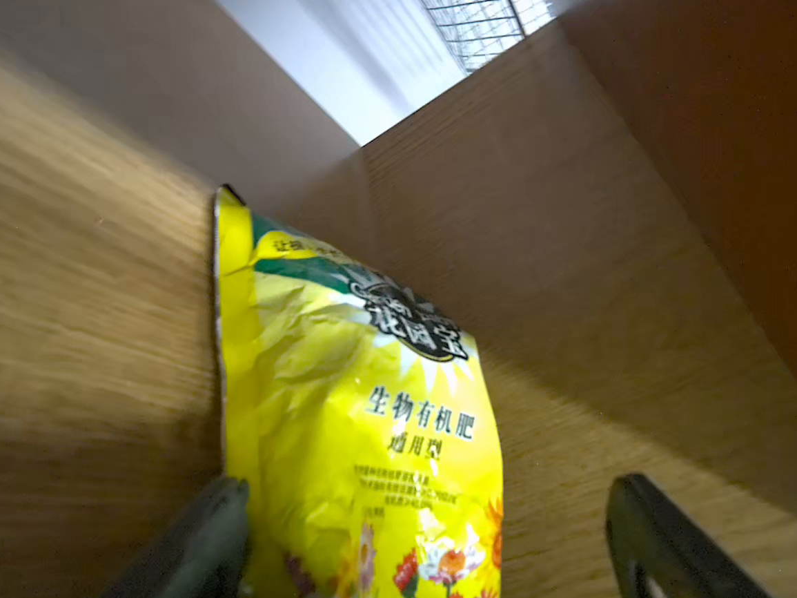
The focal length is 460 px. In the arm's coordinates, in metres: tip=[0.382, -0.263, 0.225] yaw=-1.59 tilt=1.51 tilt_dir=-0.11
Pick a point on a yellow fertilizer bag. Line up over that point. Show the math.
Yellow fertilizer bag: at (360, 425)
Spot straight below the gripper: (402, 505)
Error right in the picture ≈ -0.014 m
Error up in the picture ≈ 0.010 m
Picture right, in the arm's axes = (cos(yaw), sin(yaw)) = (cos(-1.59), sin(-1.59)) = (-0.019, -1.000)
Picture up, in the arm's axes = (-sin(yaw), cos(yaw)) = (1.000, -0.019)
Move = error right × picture right + error up × picture up = -0.014 × (-0.019, -1.000) + 0.010 × (1.000, -0.019) = (0.010, 0.014) m
Goal = tip + move = (0.382, -0.263) + (0.010, 0.014) = (0.392, -0.249) m
Distance to move = √(0.010² + 0.014²) = 0.017 m
Lined up before moving (within 0.02 m)? 0.017 < 0.02, so yes
